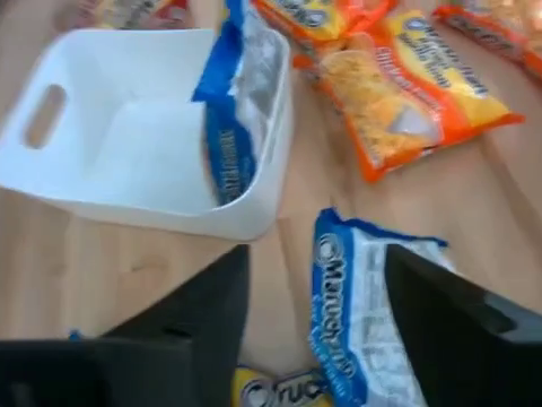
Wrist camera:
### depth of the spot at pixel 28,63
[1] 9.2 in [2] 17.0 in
2

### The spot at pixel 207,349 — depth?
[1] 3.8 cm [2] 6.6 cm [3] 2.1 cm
2

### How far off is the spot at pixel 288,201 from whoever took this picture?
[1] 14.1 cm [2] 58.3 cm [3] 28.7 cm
3

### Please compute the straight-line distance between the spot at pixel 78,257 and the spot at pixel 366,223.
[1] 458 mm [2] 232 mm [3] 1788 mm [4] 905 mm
2

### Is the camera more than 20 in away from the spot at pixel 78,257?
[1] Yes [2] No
2

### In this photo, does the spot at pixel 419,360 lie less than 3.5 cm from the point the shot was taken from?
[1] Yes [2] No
2

